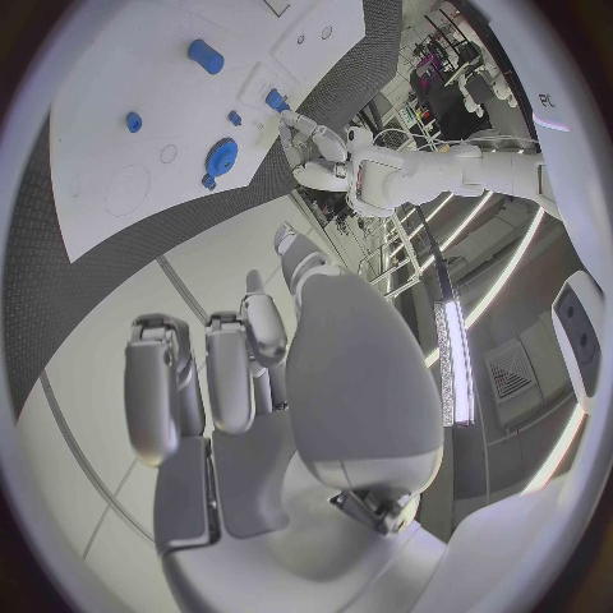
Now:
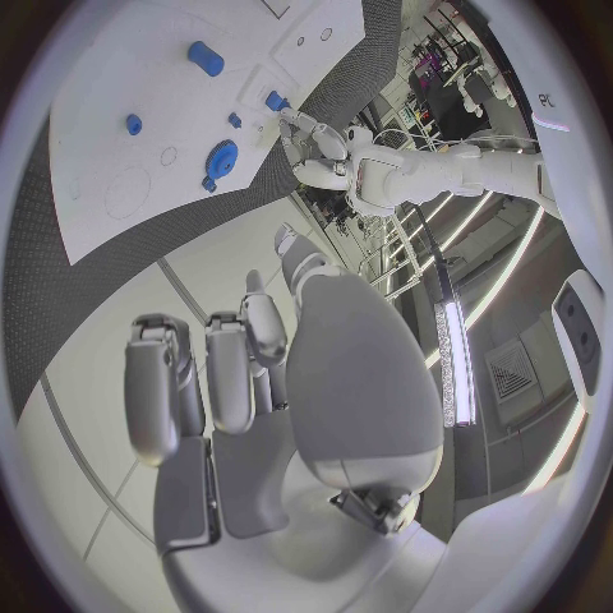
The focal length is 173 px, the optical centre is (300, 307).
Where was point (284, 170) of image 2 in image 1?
[284, 169]
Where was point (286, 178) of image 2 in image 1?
[286, 176]
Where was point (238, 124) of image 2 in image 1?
[238, 122]
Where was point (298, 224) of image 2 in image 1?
[298, 222]
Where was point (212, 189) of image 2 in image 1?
[212, 187]
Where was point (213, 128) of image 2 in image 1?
[213, 126]
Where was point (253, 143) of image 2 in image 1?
[253, 141]
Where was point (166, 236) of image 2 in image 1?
[166, 234]
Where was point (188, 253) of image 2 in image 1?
[188, 251]
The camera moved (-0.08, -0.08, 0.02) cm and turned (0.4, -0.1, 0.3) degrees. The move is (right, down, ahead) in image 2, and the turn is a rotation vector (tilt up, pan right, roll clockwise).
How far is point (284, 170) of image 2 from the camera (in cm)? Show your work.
Same point in image 1: (284, 169)
Lens distortion: too large to triangulate
Estimated depth ≈ 49.1 cm
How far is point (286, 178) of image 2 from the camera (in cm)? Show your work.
Same point in image 1: (286, 176)
Lens distortion: too large to triangulate
Estimated depth ≈ 56.2 cm
